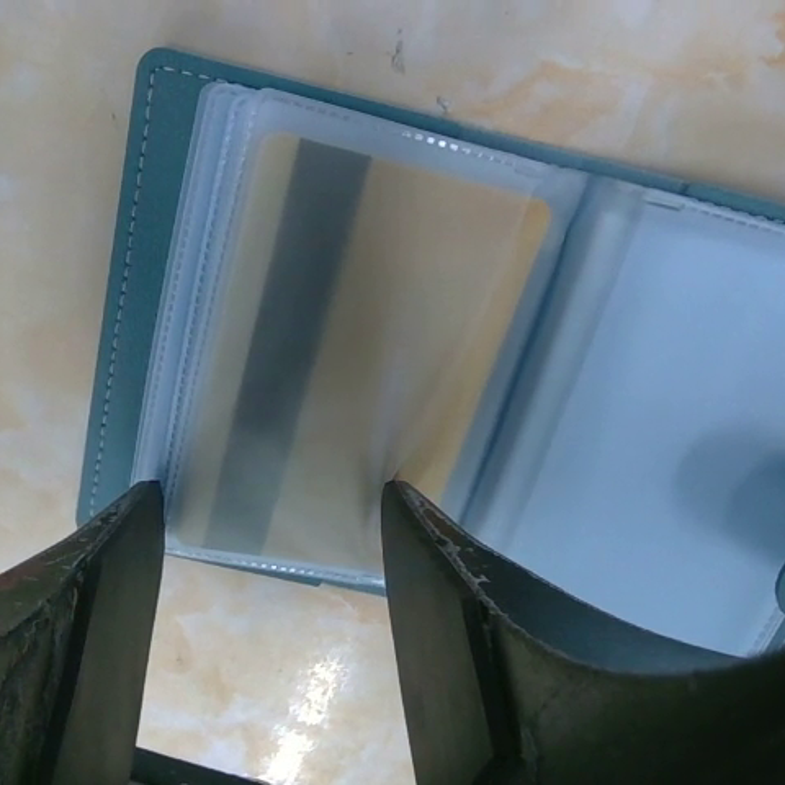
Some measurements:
Operator: You're trying to reach the card holder at pixel (645, 358). Move left or right?
Robot: My answer: right.
Operator: Estimate how much forward motion is left before the fingertips come level with the card holder at pixel (645, 358).
Robot: 1.7 centimeters ahead.
